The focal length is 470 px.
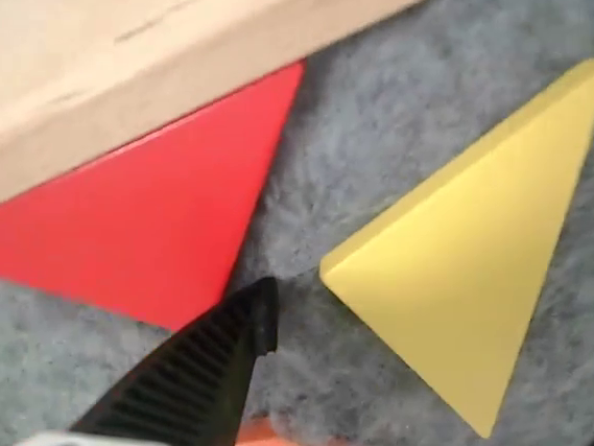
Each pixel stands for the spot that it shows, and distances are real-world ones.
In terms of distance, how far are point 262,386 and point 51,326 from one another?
0.198ft

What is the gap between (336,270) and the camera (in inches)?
4.34

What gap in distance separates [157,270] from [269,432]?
6.3 centimetres

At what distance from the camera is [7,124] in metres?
0.101

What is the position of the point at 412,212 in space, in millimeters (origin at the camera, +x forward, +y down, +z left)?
(105, -2, -26)

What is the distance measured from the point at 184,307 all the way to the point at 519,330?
0.270 ft

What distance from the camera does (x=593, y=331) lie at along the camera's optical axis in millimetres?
128

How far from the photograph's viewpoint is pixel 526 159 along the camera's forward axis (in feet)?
0.327

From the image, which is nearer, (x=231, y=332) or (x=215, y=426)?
(x=215, y=426)

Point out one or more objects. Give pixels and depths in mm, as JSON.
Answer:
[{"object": "yellow triangle", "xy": [474, 273], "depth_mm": 109}, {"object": "red triangle", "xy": [141, 232], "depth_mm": 110}]

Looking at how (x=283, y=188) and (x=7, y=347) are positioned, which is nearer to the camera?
(x=283, y=188)

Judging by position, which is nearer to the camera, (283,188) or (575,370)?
(283,188)

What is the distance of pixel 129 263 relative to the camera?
114 millimetres

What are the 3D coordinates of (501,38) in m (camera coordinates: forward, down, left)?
(0.097, -0.038, -0.042)

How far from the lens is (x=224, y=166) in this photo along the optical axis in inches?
4.00

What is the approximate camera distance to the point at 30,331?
131 mm

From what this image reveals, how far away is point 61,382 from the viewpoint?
139mm

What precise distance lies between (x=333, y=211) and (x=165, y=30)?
0.053m
